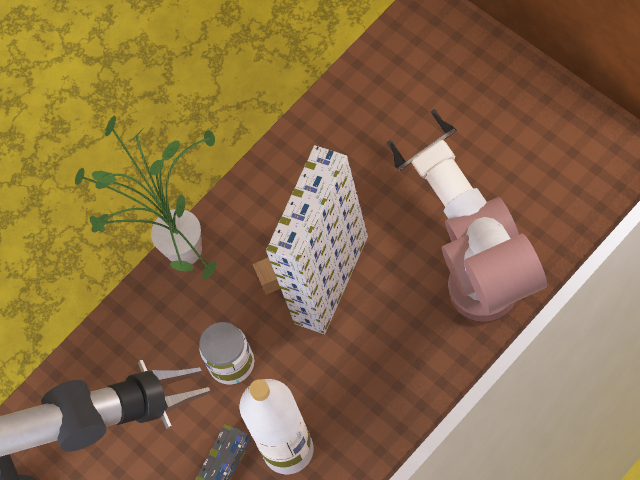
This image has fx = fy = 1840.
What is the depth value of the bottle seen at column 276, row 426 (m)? The bottle seen at column 276, row 426 sits about 2.91 meters away.
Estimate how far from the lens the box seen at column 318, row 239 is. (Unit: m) It's 2.99 meters away.
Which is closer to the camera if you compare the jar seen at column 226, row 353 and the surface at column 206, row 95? The jar seen at column 226, row 353 sits closer.
